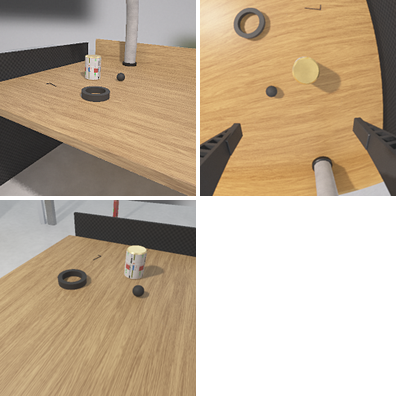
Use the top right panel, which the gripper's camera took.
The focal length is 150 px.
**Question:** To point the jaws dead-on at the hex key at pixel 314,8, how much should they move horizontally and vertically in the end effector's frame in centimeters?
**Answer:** 6.5 right / 22.3 up

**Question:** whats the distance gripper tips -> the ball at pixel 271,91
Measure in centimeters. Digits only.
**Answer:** 36.1

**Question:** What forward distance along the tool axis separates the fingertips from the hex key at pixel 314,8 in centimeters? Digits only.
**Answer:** 38.1

